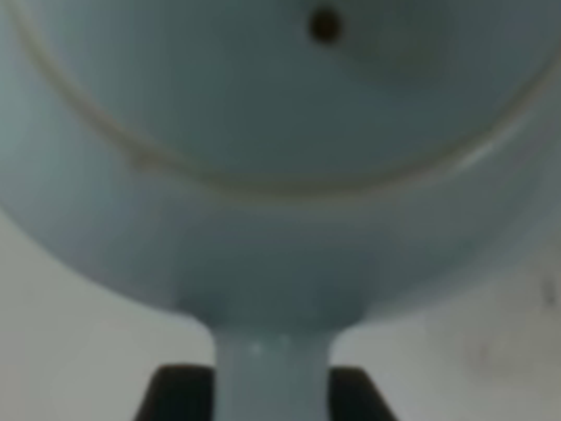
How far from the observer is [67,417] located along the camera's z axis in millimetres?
341

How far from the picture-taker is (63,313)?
1.045 ft

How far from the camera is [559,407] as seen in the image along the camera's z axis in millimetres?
241

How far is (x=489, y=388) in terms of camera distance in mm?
249

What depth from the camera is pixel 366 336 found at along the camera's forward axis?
0.855 feet

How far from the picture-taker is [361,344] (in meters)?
0.26

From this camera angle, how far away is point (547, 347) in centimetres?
23.6

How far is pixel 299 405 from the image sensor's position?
0.10 metres

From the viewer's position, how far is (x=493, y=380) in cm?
24.7
